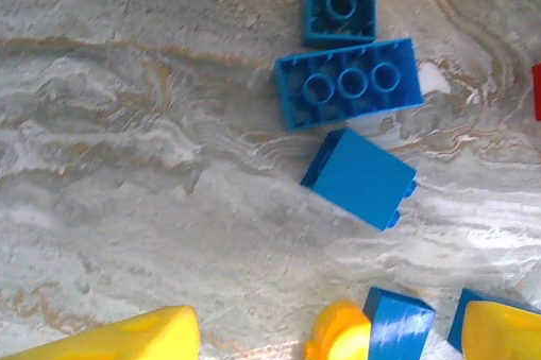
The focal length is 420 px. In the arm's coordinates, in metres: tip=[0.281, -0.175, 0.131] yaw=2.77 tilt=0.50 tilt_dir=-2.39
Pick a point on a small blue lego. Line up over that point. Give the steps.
Small blue lego: pixel (401, 319)
Going straight down, the gripper lands at: (275, 242)
Error right in the picture: about 0.061 m
Error up in the picture: about -0.038 m
Picture right, in the arm's axes = (cos(yaw), sin(yaw)) = (cos(2.77), sin(2.77)) = (-0.932, 0.363)
Picture up, in the arm's axes = (-sin(yaw), cos(yaw)) = (-0.363, -0.932)
Move = error right * picture right + error up * picture up = 0.061 * (-0.932, 0.363) + (-0.038) * (-0.363, -0.932) = (-0.043, 0.058) m
Goal = tip + move = (0.281, -0.175) + (-0.043, 0.058) = (0.238, -0.117) m
Distance to move = sqrt((-0.043)^2 + 0.058^2) = 0.072 m
Lined up before the move (within 0.02 m)? 0.072 >= 0.02, so no
